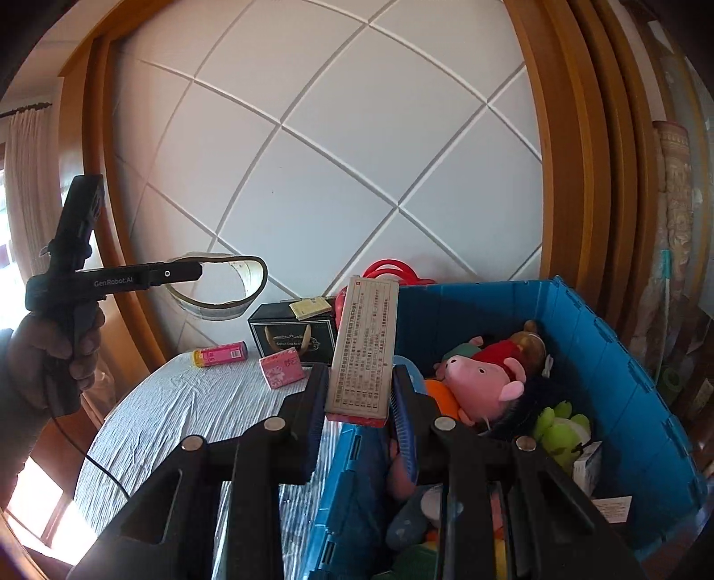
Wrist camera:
Question: At what distance from the camera does the white cloth at (x=187, y=401) appear? Give it in meters.
Answer: 0.745 meters.

Question: From where this photo was taken, how far away is pixel (x=315, y=182)? Give it in meters.
Answer: 0.735 meters.

Question: Range to the flat printed box at (x=363, y=348)? Give it in meters.
Answer: 0.122 meters.

Question: What depth does the camera see the pink packet at (x=281, y=369) at? Give it in meters.
Answer: 0.772 meters.

Question: How far is the pink pig at (x=478, y=379) from me, looking through this camera? Give it in meters.
Answer: 0.340 meters.

